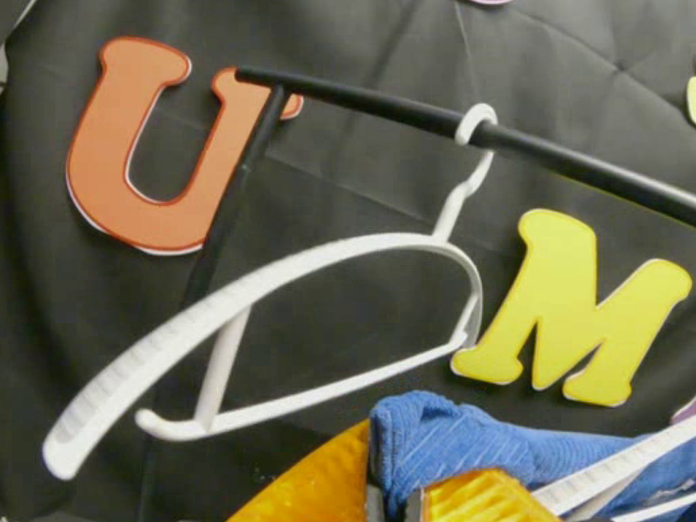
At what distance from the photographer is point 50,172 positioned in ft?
1.517

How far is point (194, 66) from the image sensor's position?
18.22 inches

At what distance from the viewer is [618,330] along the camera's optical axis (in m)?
0.513

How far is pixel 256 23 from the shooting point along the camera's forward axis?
0.459 m

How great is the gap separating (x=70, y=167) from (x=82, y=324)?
0.236m

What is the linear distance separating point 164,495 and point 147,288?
16.58 inches

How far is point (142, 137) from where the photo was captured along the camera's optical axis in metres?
0.471

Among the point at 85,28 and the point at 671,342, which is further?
the point at 671,342

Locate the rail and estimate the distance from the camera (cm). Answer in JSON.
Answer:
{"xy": [615, 178], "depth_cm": 16.9}

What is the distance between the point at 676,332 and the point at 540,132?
0.424 meters

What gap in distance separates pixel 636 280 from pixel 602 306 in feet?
0.218

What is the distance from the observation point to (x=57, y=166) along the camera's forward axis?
46.2 cm

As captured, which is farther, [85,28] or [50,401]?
[50,401]

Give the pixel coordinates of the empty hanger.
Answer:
[265, 334]

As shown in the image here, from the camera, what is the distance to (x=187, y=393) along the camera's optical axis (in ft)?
1.686

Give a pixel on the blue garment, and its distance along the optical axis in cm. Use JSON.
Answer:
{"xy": [481, 448], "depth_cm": 11.5}

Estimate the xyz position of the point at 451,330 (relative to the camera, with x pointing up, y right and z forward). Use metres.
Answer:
(-0.099, 0.127, 0.516)

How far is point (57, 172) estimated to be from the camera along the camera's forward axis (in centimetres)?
46.4

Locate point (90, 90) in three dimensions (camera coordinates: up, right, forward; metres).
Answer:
(0.241, -0.344, 0.448)
